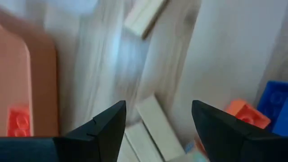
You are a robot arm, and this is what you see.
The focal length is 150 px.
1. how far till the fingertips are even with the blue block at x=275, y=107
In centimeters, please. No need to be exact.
~3 cm
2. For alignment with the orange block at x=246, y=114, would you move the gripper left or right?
Right
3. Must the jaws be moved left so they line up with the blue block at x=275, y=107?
No
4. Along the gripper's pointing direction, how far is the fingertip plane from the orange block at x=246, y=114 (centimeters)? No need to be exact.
~3 cm
